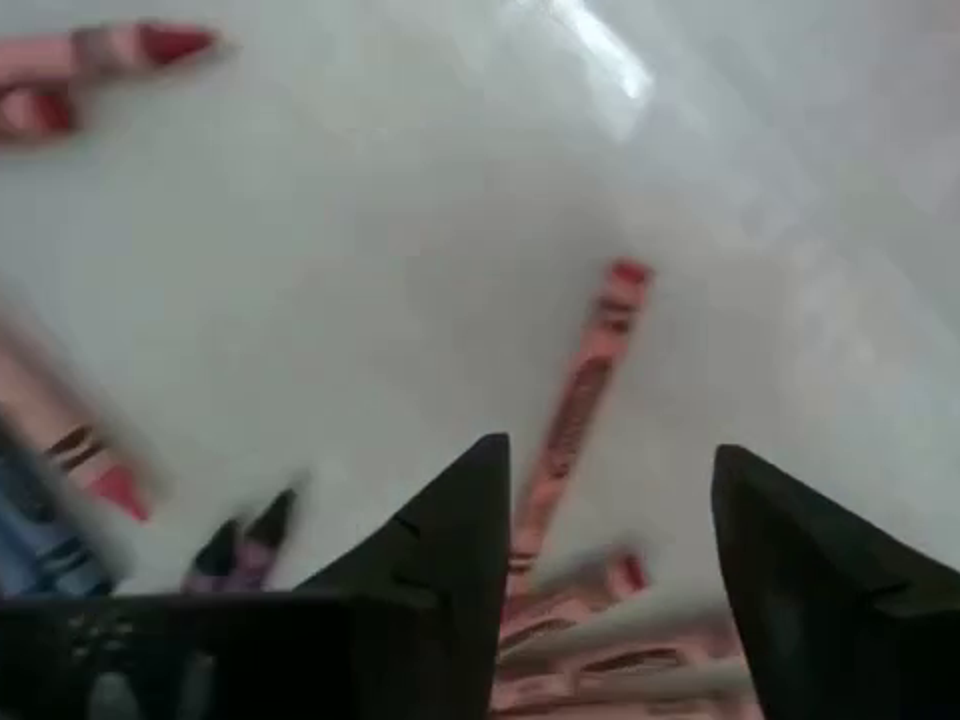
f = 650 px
Are my fingertips within 5.7 cm of the blue crayon at x=3, y=473? True or false? False.
Which one's closer to the fingers, the purple crayon at x=265, y=533 or the red crayon at x=21, y=117? The purple crayon.
